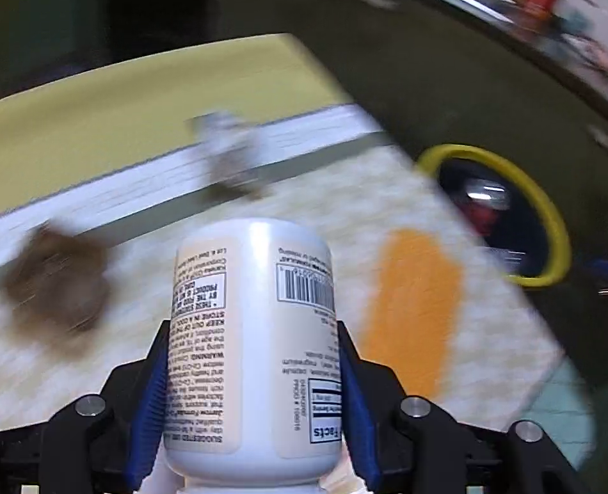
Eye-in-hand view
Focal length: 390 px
I want to know how far the white bottle seen at (253, 354) is from the camera. (in centimetres) Answer in JSON. -> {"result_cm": 8.6}
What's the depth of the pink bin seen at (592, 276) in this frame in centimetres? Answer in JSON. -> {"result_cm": null}
Relative to the spot at (326, 465), how far back does the yellow-rimmed bin seen at (551, 226) sit in centimetres? Answer in JSON. -> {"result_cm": 39.3}
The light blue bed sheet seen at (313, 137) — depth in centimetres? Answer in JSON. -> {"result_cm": null}
